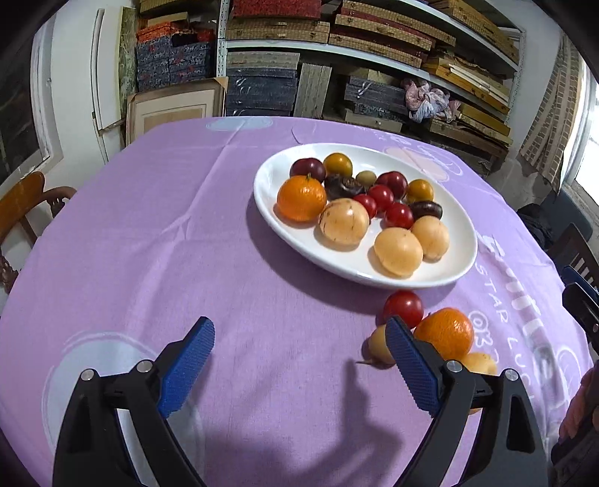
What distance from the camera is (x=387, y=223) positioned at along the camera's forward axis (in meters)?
0.227

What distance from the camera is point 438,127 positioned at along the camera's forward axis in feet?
3.245

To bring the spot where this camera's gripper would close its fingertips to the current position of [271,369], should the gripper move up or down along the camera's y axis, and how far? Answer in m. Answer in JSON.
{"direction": "down", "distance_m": 0.040}

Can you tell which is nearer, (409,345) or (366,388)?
(409,345)

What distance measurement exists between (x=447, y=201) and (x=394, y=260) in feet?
0.558

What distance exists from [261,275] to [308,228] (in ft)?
0.215

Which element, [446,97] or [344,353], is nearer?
[344,353]

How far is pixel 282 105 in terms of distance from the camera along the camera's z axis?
110.0 centimetres

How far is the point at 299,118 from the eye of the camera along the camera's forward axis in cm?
54.6

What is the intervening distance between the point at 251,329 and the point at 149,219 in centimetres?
17.8

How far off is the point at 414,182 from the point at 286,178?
16.4cm

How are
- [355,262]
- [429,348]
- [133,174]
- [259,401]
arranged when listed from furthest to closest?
[133,174] → [355,262] → [259,401] → [429,348]

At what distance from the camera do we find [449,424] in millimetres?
41

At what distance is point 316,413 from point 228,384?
0.191 ft

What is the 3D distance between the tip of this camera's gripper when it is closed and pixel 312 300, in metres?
0.047

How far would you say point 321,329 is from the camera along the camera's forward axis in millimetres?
160

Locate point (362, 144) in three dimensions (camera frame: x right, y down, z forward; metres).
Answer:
(0.136, -0.245, 0.455)

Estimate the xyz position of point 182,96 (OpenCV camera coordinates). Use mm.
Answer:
(-638, -861, 907)

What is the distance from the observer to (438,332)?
0.123 m

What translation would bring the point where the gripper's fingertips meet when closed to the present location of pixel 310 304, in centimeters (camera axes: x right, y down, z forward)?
(0.8, 0.3, 4.3)

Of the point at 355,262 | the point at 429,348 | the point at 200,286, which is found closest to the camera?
the point at 429,348

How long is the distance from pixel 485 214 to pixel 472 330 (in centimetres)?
34.8

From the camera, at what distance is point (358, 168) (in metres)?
0.317

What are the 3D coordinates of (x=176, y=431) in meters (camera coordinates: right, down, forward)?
(-0.077, 0.109, 0.095)

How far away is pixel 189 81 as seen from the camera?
95.0 cm

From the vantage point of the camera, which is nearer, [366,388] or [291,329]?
[366,388]

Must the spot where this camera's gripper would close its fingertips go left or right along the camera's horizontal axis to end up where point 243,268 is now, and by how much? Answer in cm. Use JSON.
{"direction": "left", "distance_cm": 4.8}
